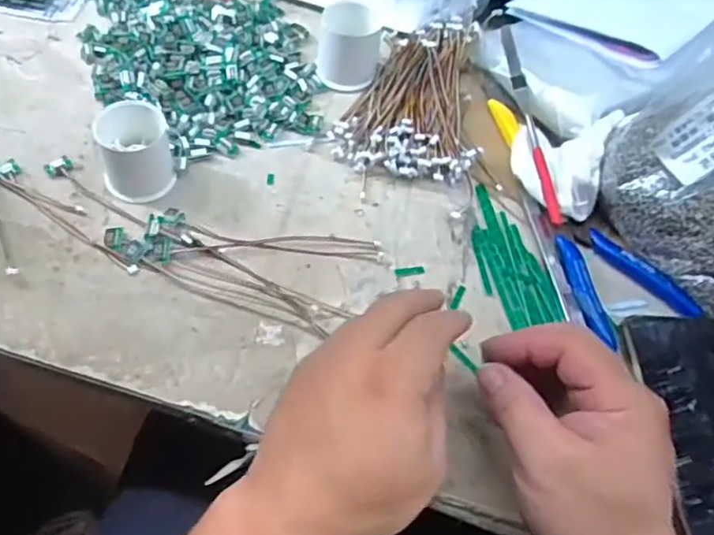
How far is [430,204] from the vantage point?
467 millimetres

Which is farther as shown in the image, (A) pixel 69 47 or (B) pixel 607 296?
(A) pixel 69 47

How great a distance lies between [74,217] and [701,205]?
42.8 centimetres

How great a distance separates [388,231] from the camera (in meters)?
0.45

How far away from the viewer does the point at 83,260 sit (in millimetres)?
396

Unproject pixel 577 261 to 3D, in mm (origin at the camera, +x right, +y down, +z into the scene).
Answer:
(152, -3, 444)

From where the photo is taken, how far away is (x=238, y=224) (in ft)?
1.42

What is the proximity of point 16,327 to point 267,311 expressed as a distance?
0.17 meters

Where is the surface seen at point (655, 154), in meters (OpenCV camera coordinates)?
(0.197, -0.076, 0.431)

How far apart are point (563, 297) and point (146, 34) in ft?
1.30

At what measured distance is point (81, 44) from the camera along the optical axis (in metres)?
0.51

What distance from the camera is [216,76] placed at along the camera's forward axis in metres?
0.49

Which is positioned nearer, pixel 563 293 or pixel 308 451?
pixel 308 451

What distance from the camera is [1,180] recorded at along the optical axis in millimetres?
416

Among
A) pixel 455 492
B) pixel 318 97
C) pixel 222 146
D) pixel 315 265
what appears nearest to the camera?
pixel 455 492

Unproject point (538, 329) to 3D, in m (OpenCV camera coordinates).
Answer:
(0.096, 0.034, 0.337)

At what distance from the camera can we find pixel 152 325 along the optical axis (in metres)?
0.38

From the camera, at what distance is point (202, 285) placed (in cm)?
39.8

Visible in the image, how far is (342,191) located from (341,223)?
31mm

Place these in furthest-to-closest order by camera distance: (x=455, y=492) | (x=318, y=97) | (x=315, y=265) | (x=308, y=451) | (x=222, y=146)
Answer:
(x=318, y=97) > (x=222, y=146) > (x=315, y=265) > (x=455, y=492) > (x=308, y=451)

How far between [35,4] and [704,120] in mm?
556

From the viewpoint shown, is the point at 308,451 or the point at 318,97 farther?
the point at 318,97

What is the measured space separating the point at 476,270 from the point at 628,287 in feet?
0.35
